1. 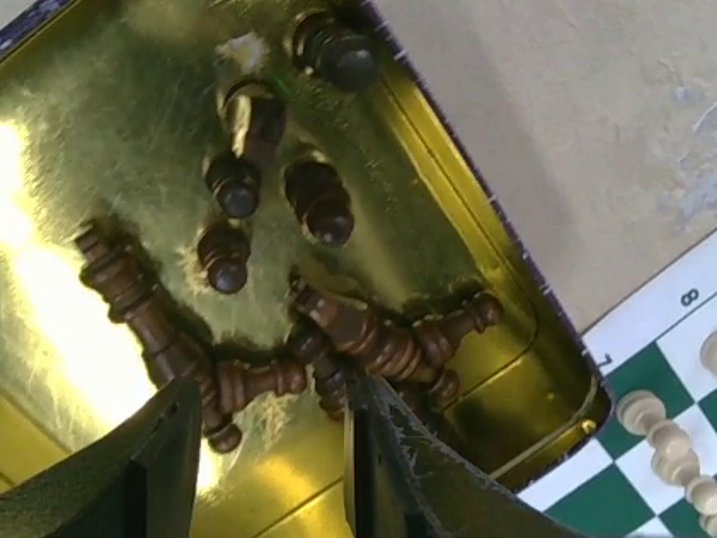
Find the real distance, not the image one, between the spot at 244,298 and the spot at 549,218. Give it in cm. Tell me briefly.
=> My estimate is 10.0 cm.
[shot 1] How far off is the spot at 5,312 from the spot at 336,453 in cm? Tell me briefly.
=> I'd say 11.5 cm.
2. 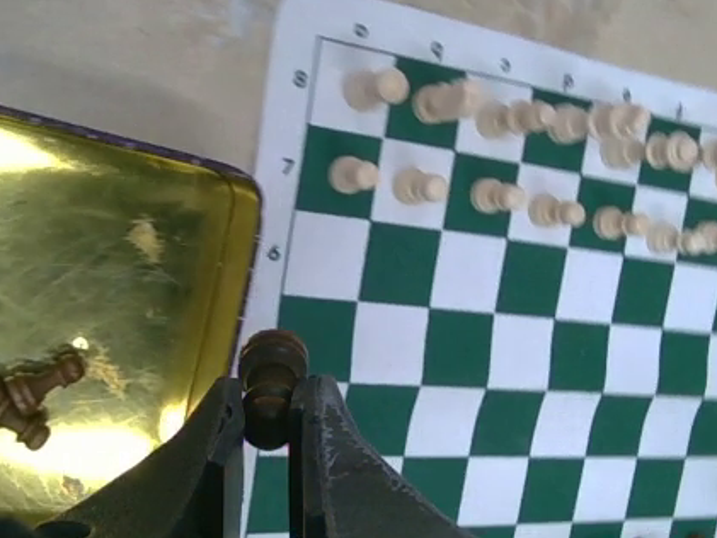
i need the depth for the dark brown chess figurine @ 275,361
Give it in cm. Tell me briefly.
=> It's about 15.4 cm away.
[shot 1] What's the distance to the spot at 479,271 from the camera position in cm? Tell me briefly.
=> Roughly 23.2 cm.
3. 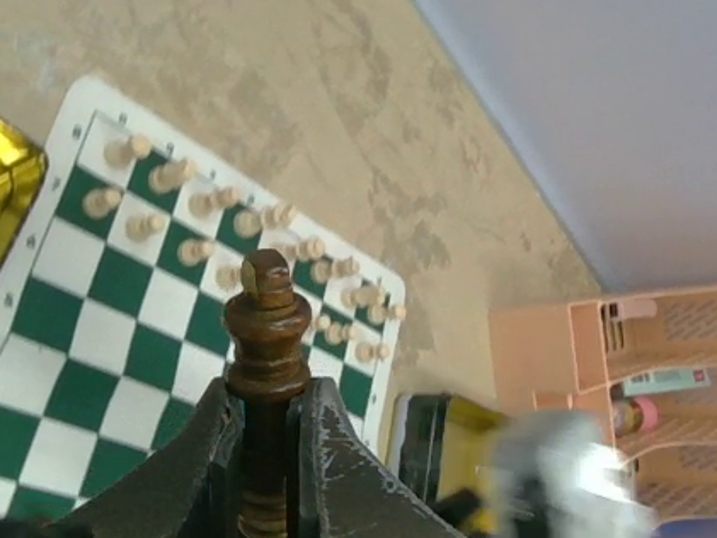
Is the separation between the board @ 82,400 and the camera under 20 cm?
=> No.
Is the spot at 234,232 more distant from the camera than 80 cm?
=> No.
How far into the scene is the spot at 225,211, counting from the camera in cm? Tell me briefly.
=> Somewhere near 51.7 cm.
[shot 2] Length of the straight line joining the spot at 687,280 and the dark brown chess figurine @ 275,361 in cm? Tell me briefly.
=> approx 32.7 cm
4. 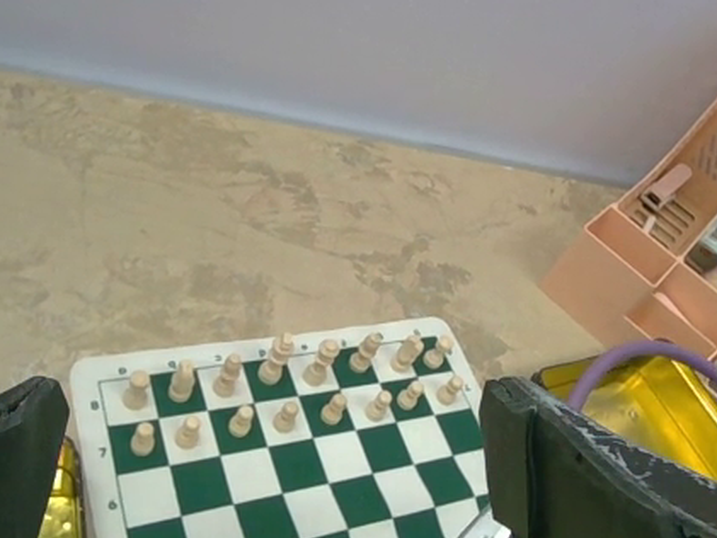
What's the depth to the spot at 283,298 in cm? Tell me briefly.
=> I'd estimate 63.7 cm.
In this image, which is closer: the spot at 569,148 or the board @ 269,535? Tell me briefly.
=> The nearer one is the board @ 269,535.
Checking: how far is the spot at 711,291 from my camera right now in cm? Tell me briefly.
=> Roughly 70.6 cm.
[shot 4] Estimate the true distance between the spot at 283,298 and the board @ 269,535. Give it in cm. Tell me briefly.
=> I get 21.0 cm.
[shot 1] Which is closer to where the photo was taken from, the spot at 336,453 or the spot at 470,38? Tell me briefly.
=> It's the spot at 470,38.
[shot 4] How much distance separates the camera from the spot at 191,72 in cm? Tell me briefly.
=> Approximately 76.3 cm.
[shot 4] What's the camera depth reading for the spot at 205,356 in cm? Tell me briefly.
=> 57.2 cm.
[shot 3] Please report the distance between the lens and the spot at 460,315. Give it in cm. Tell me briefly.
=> Maybe 71.6 cm.
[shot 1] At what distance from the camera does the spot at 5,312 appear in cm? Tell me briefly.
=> Approximately 20.9 cm.
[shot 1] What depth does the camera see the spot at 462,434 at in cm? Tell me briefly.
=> Somewhere near 23.4 cm.
